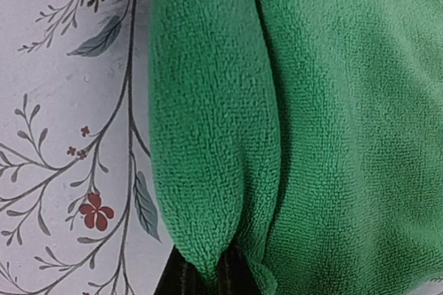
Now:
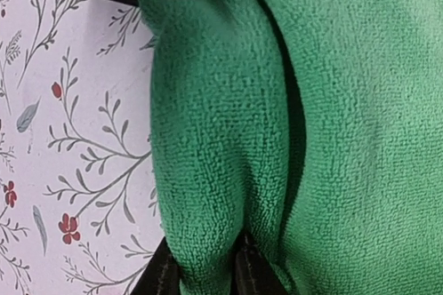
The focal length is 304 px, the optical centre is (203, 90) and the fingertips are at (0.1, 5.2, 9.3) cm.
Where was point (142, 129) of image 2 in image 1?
[63, 140]
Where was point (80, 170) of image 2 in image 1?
out of view
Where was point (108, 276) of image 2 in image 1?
[21, 287]
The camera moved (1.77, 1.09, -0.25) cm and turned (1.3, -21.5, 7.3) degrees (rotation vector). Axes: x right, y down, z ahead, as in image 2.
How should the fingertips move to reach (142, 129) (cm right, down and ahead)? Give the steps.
Same point in image 1: (63, 140)
Lens distortion: too large to triangulate
Depth by eye: about 13.1 cm
Right of the camera = (x - centre x) * depth / focal length = (142 - 203) * 13.1 / 304 = -2.6 cm
Down from the camera = (y - centre y) * depth / focal length = (129 - 90) * 13.1 / 304 = 1.7 cm
From the fingertips = (right, down, depth) - fingertips = (-2.6, 1.7, 13.1) - (0.1, 5.2, 9.3) = (-2.7, -3.5, 3.8) cm
Between the fingers? no
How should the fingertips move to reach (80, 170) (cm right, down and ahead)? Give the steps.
Same point in image 1: out of view, so can't triangulate
Depth by eye: about 14.4 cm
Right of the camera: about -6.3 cm
Down from the camera: about 4.1 cm
From the fingertips = (right, down, depth) - fingertips = (-6.3, 4.1, 14.4) - (0.1, 5.2, 9.3) = (-6.4, -1.1, 5.1) cm
Between the fingers? no
